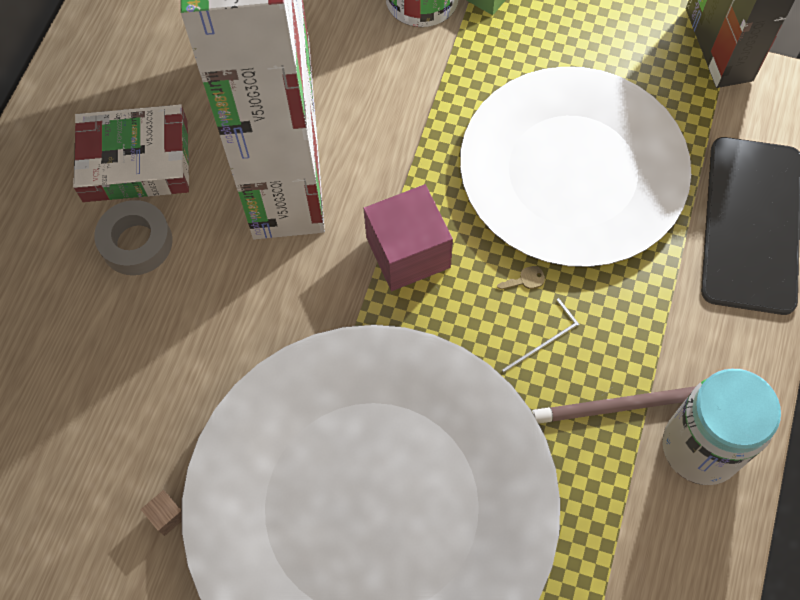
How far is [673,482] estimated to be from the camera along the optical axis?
768 mm

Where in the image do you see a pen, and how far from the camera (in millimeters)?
[612, 405], 778 millimeters

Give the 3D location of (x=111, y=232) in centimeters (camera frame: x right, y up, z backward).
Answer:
(-23.2, 5.4, -83.6)

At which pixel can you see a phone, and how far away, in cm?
[752, 226], 84.1 cm

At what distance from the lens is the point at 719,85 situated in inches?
35.29

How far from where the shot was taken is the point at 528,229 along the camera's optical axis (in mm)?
836

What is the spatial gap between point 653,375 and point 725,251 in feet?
0.402

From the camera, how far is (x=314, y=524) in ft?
2.468

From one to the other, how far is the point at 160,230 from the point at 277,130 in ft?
0.584

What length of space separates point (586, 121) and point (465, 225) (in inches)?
5.62

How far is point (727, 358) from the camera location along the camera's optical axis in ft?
2.643

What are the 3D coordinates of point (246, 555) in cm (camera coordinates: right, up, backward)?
(-10.9, -18.2, -73.9)

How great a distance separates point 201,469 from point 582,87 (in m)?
0.448

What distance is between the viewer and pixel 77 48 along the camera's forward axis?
93.0 cm

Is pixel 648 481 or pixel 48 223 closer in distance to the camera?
pixel 648 481

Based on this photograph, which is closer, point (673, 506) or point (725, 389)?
point (725, 389)

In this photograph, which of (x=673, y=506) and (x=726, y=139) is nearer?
(x=673, y=506)

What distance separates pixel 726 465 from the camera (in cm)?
70.8

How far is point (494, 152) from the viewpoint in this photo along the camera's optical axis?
2.844ft
